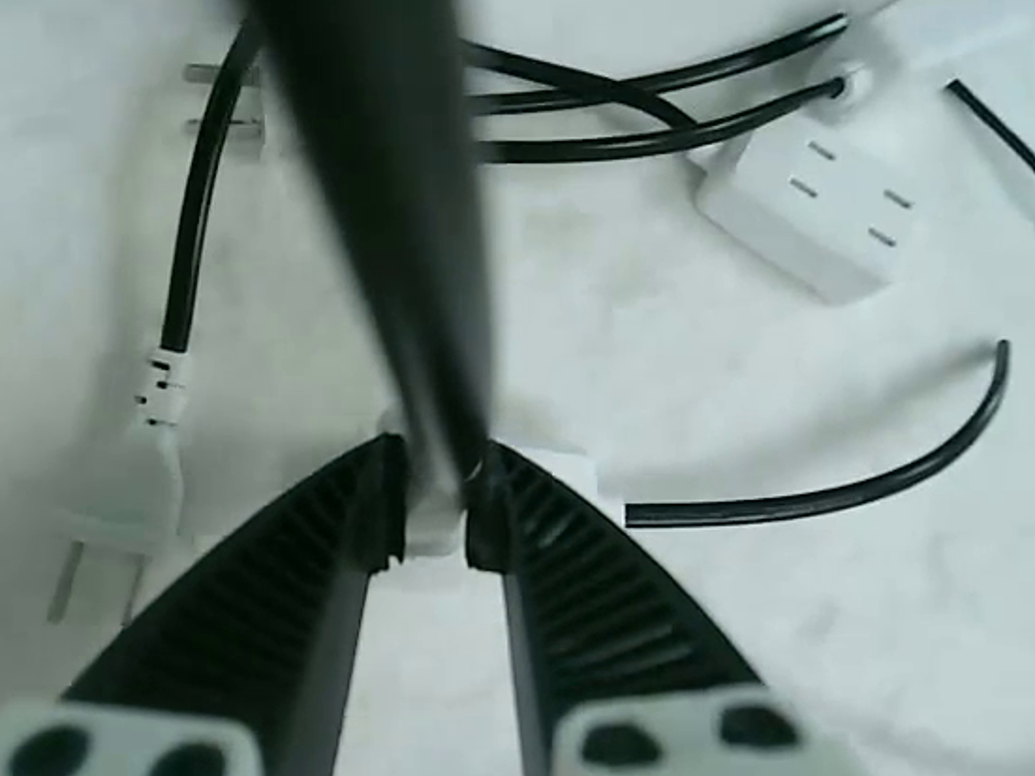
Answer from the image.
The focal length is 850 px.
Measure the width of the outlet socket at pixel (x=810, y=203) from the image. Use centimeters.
roughly 3.4 centimeters
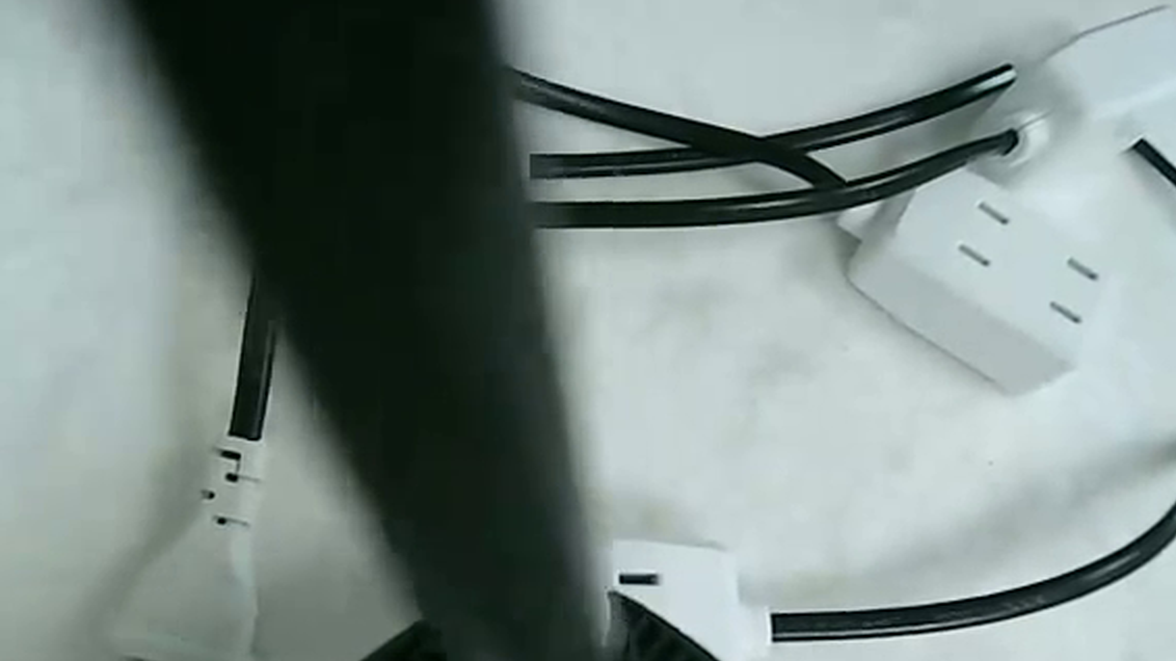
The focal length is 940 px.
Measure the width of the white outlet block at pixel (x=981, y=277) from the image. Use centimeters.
roughly 3.4 centimeters
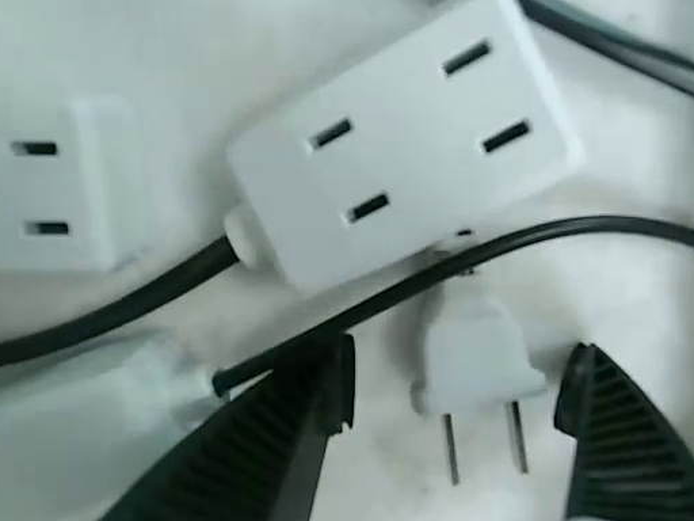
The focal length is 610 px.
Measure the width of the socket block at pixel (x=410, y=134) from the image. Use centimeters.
roughly 3.0 centimeters
